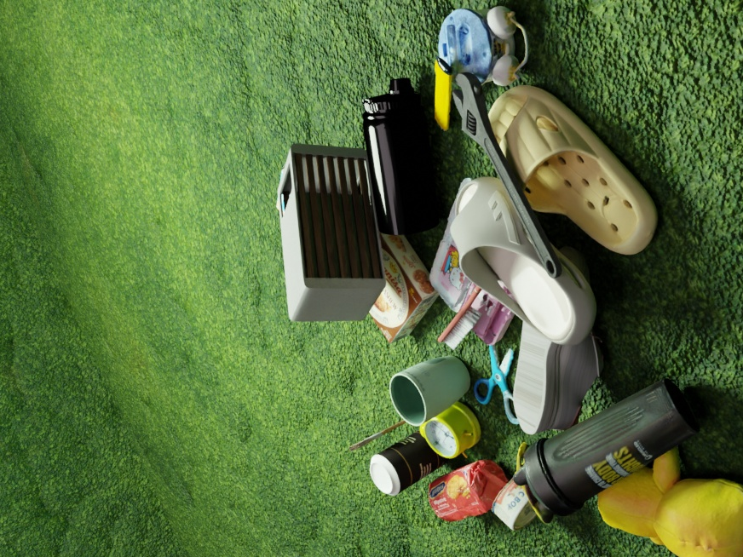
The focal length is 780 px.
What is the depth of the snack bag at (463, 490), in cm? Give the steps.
Opposite edges: (432, 508), (505, 475)
Actual span across the view ≈ 12.7 cm
Apparent span = √((505 - 432)² + (508 - 475)²) = 80 px
Distance = focal length · actual span / apparent span = 780 · 12.7 / 80 = 123.8 cm
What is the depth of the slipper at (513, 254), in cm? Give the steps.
Opposite edges: (456, 199), (584, 340)
Actual span across the view ≈ 22.3 cm
Apparent span = √((584 - 456)² + (340 - 199)²) = 190 px
Distance = focal length · actual span / apparent span = 780 · 22.3 / 190 = 91.5 cm
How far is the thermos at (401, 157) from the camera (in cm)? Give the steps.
Opposite edges: (392, 79), (418, 233)
Actual span across the view ≈ 21.2 cm
Apparent span = √((418 - 392)² + (233 - 79)²) = 156 px
Distance = focal length · actual span / apparent span = 780 · 21.2 / 156 = 106.0 cm
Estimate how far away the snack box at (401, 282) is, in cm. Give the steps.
Opposite edges: (404, 236), (389, 342)
Actual span across the view ≈ 16.7 cm
Apparent span = √((404 - 389)² + (342 - 236)²) = 107 px
Distance = focal length · actual span / apparent span = 780 · 16.7 / 107 = 121.7 cm
